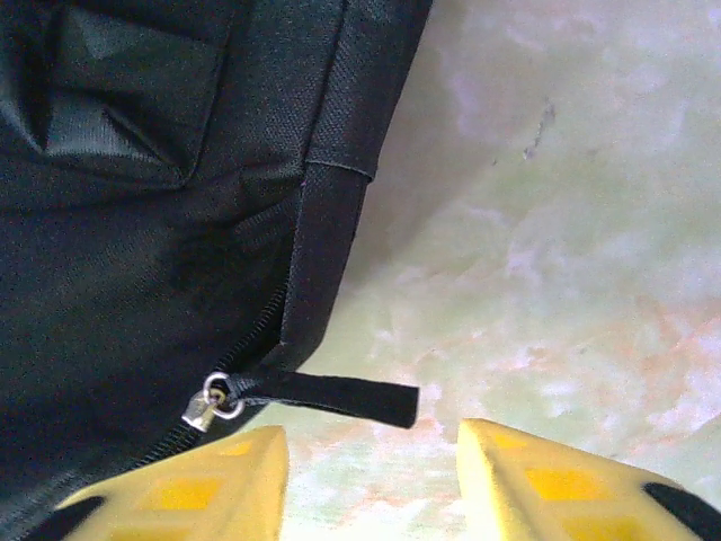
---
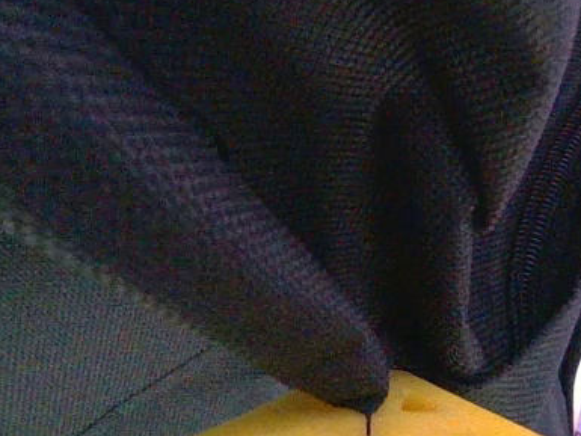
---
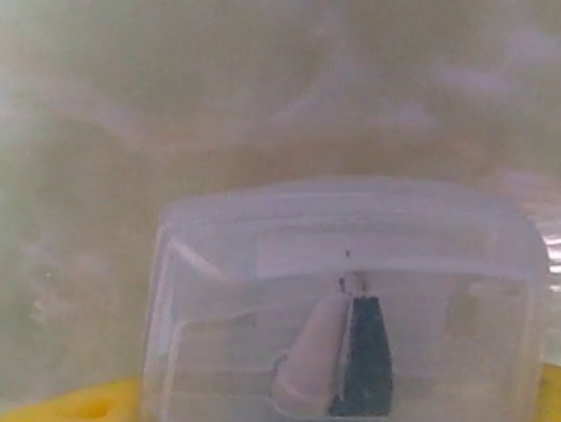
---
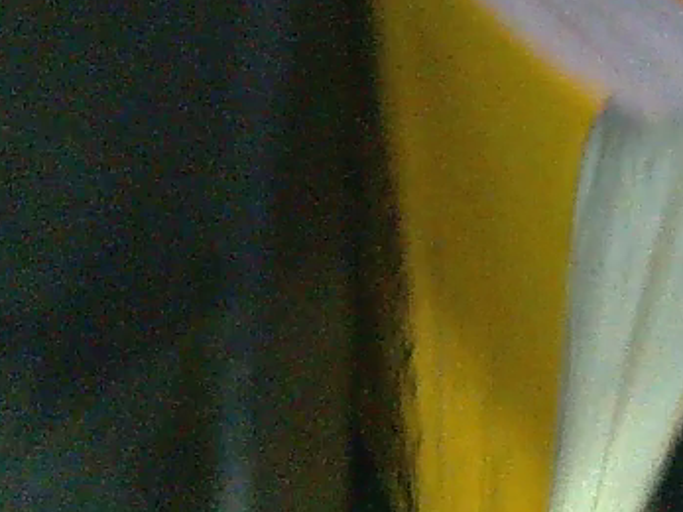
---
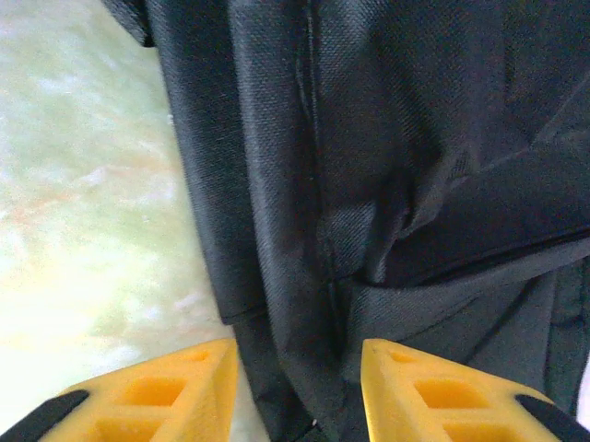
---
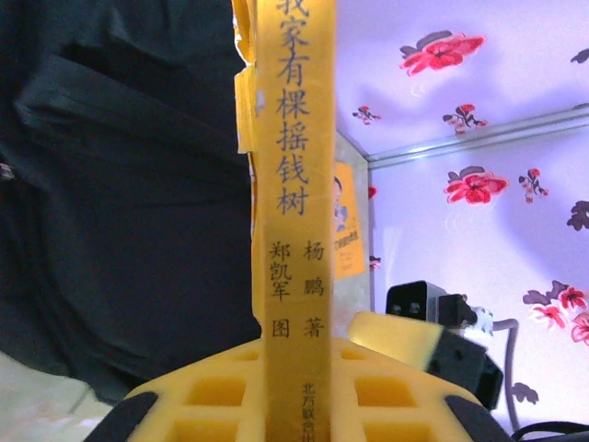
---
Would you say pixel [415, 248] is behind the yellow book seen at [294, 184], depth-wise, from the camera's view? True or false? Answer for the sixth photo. True
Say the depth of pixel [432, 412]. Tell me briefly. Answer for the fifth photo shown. 0.060 m, roughly.
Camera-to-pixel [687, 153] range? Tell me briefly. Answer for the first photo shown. Depth: 0.174 m.
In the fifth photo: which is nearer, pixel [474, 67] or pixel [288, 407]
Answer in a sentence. Pixel [474, 67] is nearer.
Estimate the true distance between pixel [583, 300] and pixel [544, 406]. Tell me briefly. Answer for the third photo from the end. 0.016 m
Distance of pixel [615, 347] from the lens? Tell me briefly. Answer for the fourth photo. Approximately 0.077 m.
